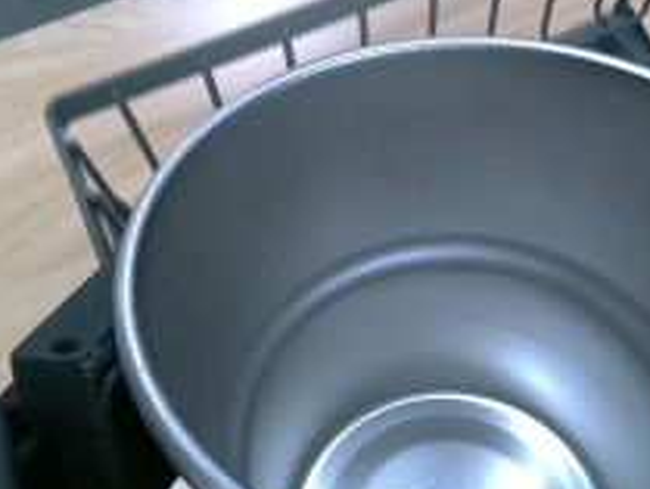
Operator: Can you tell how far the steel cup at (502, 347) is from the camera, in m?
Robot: around 0.123 m
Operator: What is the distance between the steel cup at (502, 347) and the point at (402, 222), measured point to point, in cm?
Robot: around 3.2 cm
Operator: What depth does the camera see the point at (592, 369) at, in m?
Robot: around 0.113 m
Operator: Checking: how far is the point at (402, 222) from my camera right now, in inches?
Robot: around 4.4 in
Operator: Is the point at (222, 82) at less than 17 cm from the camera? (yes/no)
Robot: no
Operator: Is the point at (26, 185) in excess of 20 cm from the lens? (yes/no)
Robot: yes
